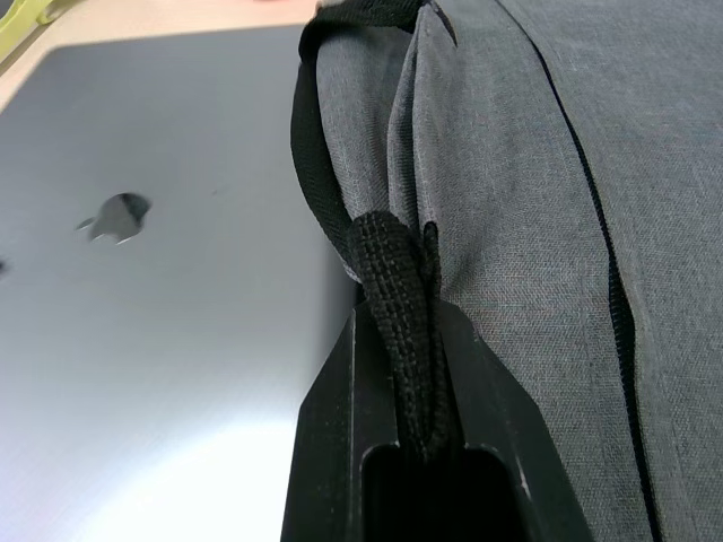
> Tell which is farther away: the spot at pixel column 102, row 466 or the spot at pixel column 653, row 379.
spot at pixel column 102, row 466
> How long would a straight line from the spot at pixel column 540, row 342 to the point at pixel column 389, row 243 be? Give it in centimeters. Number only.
4.6
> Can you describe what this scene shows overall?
A black gripper is at a black woven loop on a grey fabric item with dark seams or piping, which looks like a bag. To the left is a closed silver-grey laptop with a shiny apple-shaped logo, resting on a light-coloured surface. A bit of something yellow-green shows in the top left corner.
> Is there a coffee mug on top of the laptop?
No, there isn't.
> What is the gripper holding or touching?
A black woven fabric loop
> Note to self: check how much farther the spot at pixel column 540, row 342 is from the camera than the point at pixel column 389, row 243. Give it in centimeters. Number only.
2.0
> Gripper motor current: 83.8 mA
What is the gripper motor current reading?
83.8 mA
